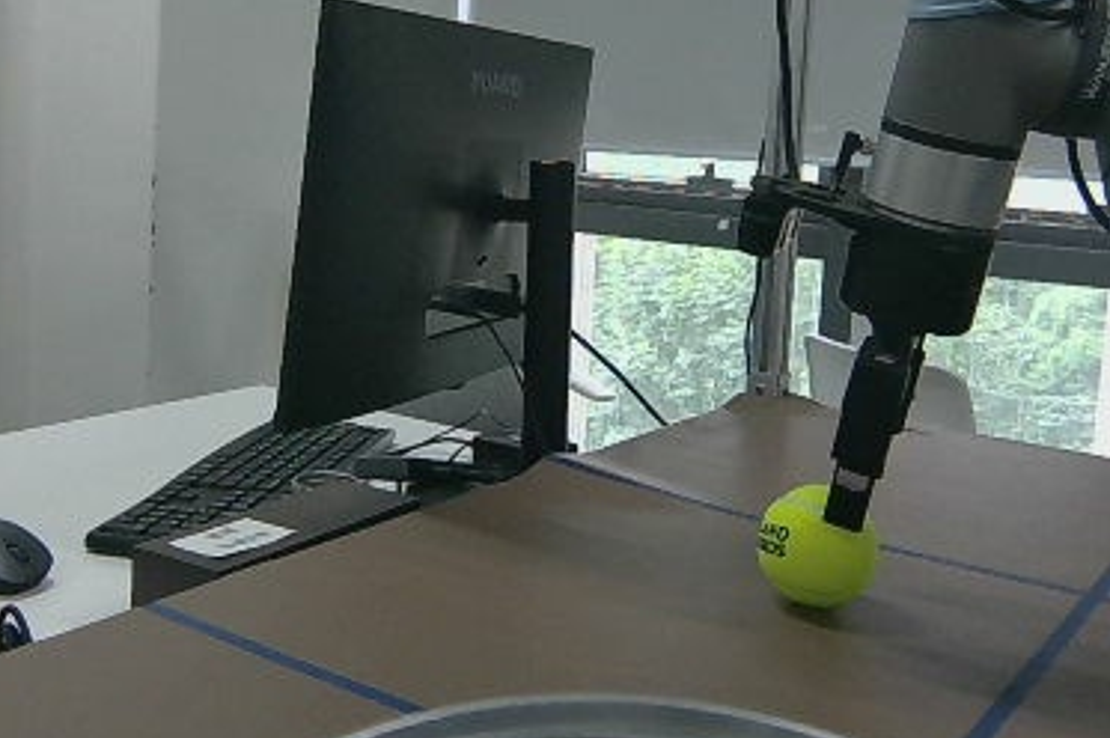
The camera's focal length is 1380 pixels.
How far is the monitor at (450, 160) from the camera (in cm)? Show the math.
Real size ≈ 31.2 cm
Edge pixels: (425, 394), (466, 25)
Apparent size = √((466 − 425)² + (394 − 25)²) = 371 px
Distance = focal length × real size / apparent size = 1380 × 31.2 / 371 = 116.1 cm
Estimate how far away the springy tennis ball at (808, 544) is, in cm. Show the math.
Real size ≈ 6.6 cm
Edge pixels: (768, 512), (864, 588)
Apparent size = √((864 − 768)² + (588 − 512)²) = 122 px
Distance = focal length × real size / apparent size = 1380 × 6.6 / 122 = 74.7 cm
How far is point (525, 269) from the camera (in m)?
1.216
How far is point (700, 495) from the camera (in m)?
0.997
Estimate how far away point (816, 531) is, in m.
0.773
